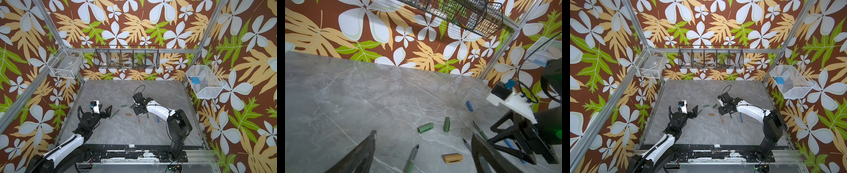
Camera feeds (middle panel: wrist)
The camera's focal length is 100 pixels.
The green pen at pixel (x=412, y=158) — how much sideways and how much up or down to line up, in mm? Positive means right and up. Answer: [-23, -165]
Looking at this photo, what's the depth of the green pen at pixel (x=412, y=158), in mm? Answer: 234
